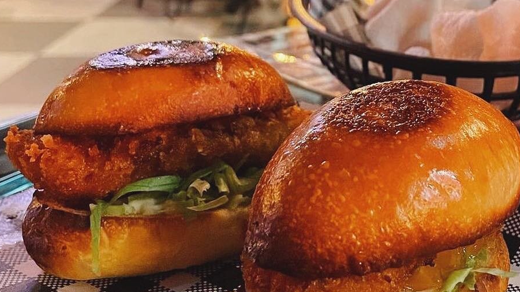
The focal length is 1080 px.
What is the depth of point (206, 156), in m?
0.41
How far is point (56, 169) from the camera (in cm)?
39.3
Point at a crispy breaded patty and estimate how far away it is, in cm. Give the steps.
Location: (145, 152)
Edge pixels: (18, 168), (308, 113)
Apparent size = √((308 − 18)² + (168 − 113)²) = 295 px
Actual size ≈ 11.1 cm
Depth = focal length × actual size / apparent size = 1080 × 11.1 / 295 = 40.6 cm
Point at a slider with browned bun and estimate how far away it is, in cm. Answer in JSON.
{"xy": [373, 245], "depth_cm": 33.1}
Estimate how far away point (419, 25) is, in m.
0.48
